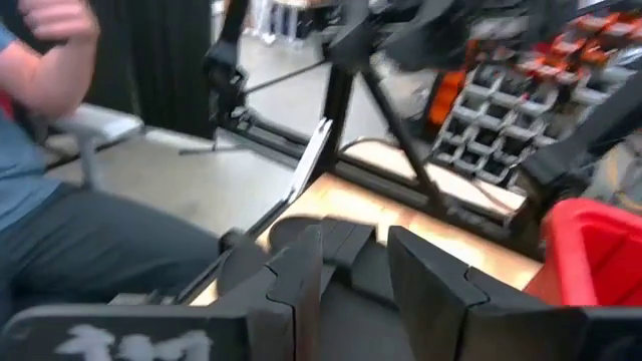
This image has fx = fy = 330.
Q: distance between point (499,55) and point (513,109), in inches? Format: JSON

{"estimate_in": 72.7}

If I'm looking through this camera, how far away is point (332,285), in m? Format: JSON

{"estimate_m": 0.384}

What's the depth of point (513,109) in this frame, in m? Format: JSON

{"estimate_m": 1.813}

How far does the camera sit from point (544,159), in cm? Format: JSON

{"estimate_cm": 46.2}

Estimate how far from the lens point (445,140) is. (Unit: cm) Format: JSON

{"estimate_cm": 208.1}

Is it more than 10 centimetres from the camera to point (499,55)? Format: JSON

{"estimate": true}

